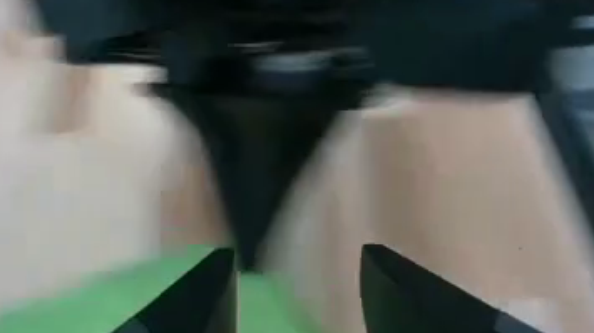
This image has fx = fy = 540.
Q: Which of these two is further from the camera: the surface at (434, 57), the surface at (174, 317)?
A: The surface at (434, 57), I'd say.
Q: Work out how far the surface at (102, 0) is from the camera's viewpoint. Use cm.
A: Approximately 13.0 centimetres.
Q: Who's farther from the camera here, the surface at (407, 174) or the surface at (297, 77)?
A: Farther: the surface at (407, 174)
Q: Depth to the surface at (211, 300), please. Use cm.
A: That's 7.8 centimetres.
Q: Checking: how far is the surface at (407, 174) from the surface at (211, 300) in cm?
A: 18.8 centimetres or so.
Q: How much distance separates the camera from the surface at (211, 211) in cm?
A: Maybe 25.2 centimetres.
